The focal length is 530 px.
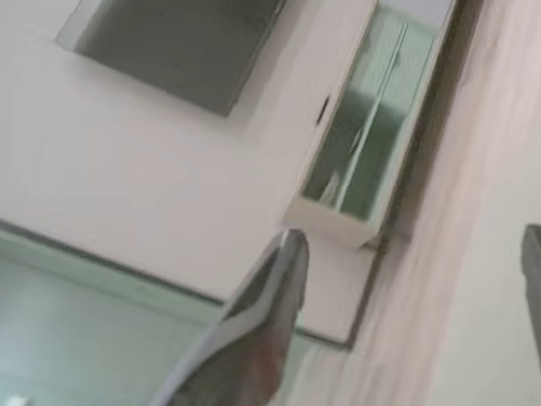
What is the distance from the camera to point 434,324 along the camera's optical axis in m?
1.520

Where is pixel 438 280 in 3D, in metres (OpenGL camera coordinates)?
(0.521, -0.246, -1.613)

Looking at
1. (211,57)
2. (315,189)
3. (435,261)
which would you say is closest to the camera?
(435,261)

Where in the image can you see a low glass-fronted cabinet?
[376, 106]

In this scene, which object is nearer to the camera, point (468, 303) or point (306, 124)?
point (468, 303)

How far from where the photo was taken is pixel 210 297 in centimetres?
224.9

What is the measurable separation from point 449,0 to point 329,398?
190.3 cm

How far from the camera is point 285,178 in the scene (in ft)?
7.924

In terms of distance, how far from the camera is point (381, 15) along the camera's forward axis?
7.579 ft

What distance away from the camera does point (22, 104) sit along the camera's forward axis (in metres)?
2.333

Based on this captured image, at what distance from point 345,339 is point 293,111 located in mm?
1054

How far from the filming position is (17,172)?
2.268 meters

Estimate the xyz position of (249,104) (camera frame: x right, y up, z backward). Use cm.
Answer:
(-8.4, 44.2, -248.2)

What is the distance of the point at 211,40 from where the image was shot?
2460 mm

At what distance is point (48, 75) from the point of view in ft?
7.787

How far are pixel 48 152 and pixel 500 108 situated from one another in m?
1.709

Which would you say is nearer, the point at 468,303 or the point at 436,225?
the point at 468,303

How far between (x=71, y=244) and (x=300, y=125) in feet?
3.392
